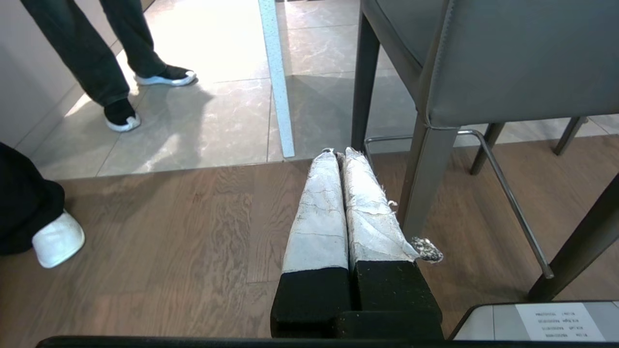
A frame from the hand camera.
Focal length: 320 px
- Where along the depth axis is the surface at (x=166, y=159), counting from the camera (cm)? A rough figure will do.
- 116 cm
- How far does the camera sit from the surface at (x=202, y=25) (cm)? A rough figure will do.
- 208 cm
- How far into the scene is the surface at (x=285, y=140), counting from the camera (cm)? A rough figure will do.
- 108 cm
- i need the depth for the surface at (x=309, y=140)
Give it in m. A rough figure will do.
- 1.20 m
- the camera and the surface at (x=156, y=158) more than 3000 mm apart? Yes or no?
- no
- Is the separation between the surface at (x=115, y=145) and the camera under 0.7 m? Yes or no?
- no
